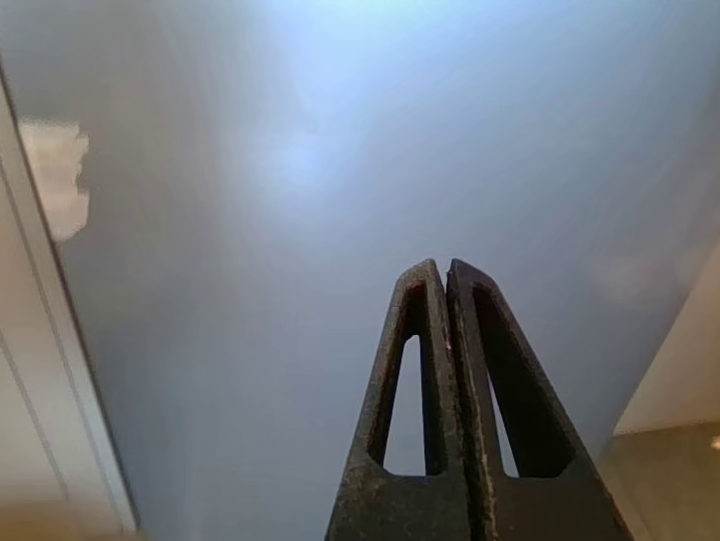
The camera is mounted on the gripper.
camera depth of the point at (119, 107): 16.7 inches
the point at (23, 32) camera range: 15.2 inches
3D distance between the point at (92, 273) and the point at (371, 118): 9.6 inches
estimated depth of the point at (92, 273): 19.8 inches
